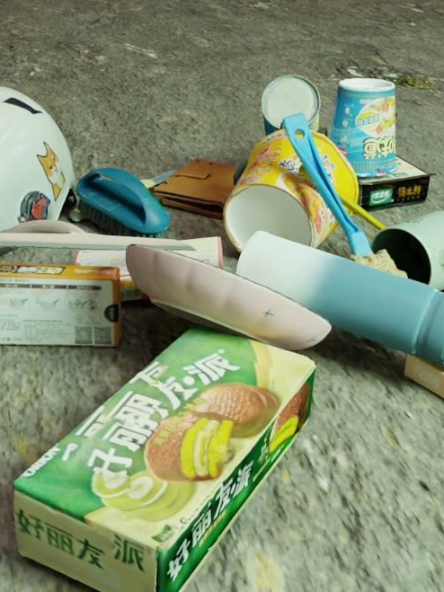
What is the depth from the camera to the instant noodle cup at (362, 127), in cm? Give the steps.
Opposite edges: (362, 78), (362, 177)
True size parallel to the image plane ≈ 12.8 cm
Size in the image = 177 - 78 = 99 px
Focal length ≈ 820 px
Distance = focal length × true size / size in the image = 820 × 12.8 / 99 = 106.0 cm
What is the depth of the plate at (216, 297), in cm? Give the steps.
Opposite edges: (126, 260), (329, 334)
True size parallel to the image plane ≈ 19.0 cm
Size in the image = √((329 - 126)² + (334 - 260)²) = 216 px
Distance = focal length × true size / size in the image = 820 × 19.0 / 216 = 72.1 cm
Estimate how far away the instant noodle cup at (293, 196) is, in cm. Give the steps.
Opposite edges: (227, 197), (359, 196)
True size parallel to the image plane ≈ 14.8 cm
Size in the image = √((359 - 227)² + (197 - 196)²) = 132 px
Distance = focal length × true size / size in the image = 820 × 14.8 / 132 = 91.9 cm
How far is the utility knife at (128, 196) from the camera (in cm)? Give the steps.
Opposite edges: (75, 190), (167, 217)
True size parallel to the image plane ≈ 12.5 cm
Size in the image = √((167 - 75)² + (217 - 190)²) = 96 px
Distance = focal length × true size / size in the image = 820 × 12.5 / 96 = 106.8 cm
